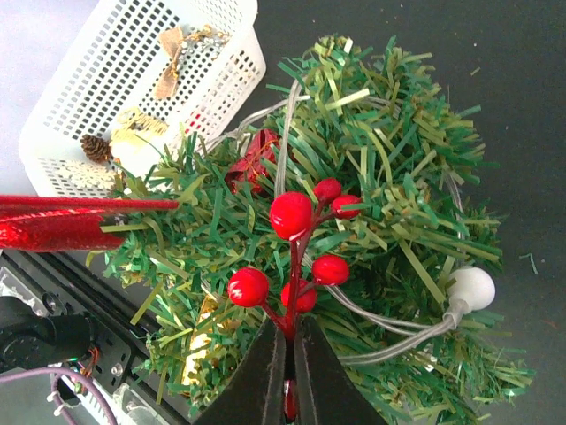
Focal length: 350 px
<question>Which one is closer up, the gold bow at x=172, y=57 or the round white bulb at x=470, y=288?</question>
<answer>Should be the round white bulb.</answer>
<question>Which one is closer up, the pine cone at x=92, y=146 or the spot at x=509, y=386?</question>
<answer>Should be the spot at x=509, y=386.</answer>
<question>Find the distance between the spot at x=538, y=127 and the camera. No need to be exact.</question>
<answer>That's 30 centimeters.</answer>
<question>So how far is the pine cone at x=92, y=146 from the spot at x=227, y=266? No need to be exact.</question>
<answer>Best guess: 50 centimeters.</answer>
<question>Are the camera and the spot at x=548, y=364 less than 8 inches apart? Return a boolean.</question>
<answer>False</answer>
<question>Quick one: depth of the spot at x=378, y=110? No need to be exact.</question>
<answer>Depth: 12 centimeters.</answer>
